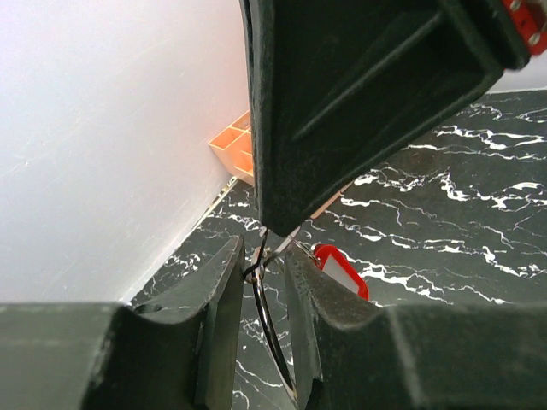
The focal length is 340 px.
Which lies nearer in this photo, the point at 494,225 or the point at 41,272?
the point at 494,225

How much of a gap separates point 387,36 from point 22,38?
0.614 meters

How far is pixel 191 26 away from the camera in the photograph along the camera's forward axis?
665 mm

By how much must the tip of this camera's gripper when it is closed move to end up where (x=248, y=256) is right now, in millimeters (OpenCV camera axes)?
(-29, 63, 406)

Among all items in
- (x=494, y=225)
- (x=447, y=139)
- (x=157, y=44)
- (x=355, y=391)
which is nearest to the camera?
(x=355, y=391)

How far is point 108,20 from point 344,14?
0.631 metres

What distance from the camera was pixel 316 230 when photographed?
1.725 ft

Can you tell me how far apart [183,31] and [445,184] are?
0.556 meters

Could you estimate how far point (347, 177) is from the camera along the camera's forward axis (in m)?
0.109

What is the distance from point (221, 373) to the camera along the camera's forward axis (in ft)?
0.260

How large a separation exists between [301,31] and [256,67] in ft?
0.047

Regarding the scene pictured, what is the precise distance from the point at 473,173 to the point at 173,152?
1.761 ft

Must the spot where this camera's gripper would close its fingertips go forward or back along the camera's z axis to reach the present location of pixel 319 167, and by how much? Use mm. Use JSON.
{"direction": "back", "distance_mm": 43}

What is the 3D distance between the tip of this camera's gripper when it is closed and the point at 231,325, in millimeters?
54

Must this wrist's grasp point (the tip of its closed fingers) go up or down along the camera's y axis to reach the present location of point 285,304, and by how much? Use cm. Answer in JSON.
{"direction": "down", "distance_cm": 11.2}

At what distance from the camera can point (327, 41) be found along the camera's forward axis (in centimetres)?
8.6

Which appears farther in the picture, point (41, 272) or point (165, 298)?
point (41, 272)

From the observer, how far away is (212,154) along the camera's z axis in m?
0.757

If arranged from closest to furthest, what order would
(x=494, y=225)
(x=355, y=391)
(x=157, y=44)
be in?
(x=355, y=391), (x=494, y=225), (x=157, y=44)

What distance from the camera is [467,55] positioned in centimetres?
8.2

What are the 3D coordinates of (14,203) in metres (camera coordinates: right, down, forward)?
(-0.397, -0.006, 0.519)

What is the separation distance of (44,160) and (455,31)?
0.616m

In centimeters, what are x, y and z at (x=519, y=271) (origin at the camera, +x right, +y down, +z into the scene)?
(26.3, 6.7, 34.5)

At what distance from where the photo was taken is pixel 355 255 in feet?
1.497

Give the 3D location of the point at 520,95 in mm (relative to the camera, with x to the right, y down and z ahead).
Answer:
(404, -179, 527)

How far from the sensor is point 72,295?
0.585 meters

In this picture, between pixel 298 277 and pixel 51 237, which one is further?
pixel 51 237
